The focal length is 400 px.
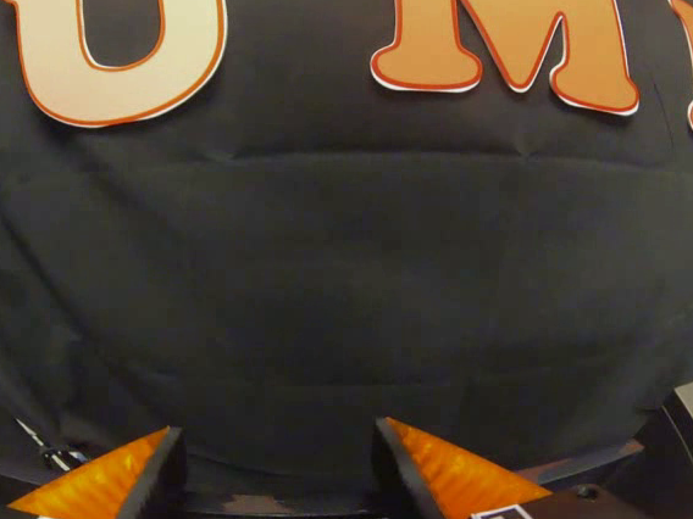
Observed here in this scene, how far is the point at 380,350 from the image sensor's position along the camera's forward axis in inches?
22.60

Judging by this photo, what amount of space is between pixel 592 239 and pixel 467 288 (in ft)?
0.692

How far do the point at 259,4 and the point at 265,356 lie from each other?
0.542 meters

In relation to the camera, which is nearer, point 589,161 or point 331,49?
point 331,49

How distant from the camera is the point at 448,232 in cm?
48.7

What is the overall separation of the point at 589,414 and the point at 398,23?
2.927 ft

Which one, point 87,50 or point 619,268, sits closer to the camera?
point 87,50

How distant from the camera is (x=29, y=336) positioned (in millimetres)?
531

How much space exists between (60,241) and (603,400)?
1065 millimetres

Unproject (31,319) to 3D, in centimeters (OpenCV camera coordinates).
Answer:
(-53.9, 11.7, 52.5)

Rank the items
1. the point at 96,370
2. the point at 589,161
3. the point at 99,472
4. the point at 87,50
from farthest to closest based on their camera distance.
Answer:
the point at 96,370 > the point at 589,161 > the point at 87,50 > the point at 99,472

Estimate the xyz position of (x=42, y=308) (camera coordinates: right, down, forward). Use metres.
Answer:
(-0.511, 0.093, 0.530)

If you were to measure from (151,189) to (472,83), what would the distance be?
1.336ft

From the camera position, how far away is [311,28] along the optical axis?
0.358 meters

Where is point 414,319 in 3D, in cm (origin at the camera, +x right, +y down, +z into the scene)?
(9.7, 9.5, 54.9)

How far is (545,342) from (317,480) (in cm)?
58.8

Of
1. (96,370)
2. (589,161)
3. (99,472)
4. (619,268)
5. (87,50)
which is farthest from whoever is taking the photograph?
(96,370)

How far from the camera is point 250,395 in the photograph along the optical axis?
61.8 centimetres

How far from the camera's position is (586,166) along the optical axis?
1.470 ft

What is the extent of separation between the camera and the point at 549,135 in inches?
16.86

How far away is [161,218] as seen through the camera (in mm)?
463

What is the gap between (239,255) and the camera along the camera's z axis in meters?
0.493

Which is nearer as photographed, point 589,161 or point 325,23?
point 325,23
